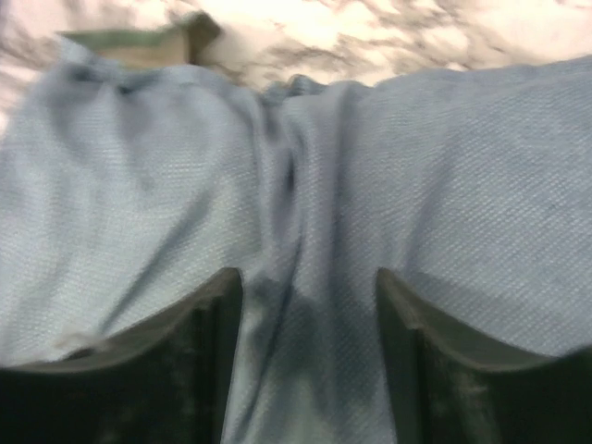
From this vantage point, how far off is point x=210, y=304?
0.11 m.
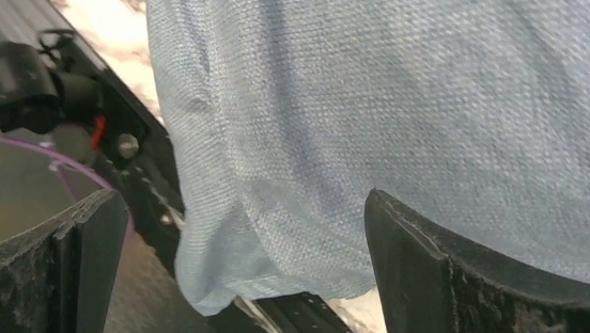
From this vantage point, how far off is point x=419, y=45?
0.19 m.
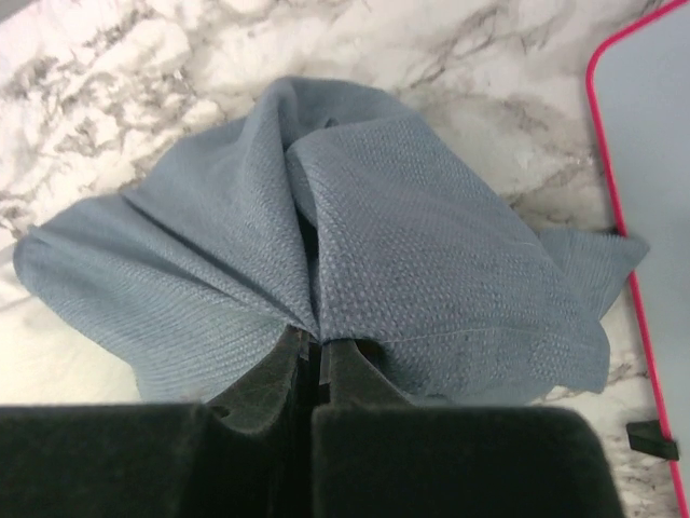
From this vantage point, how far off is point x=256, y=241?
0.16 m.
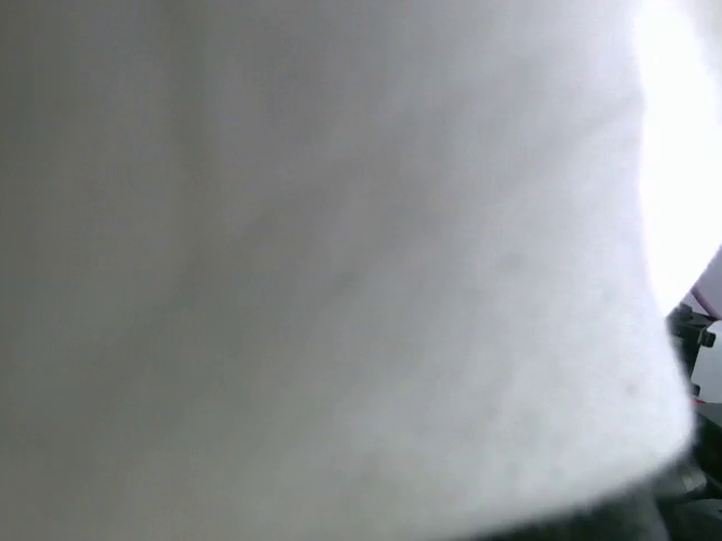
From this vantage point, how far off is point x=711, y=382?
0.41 m.
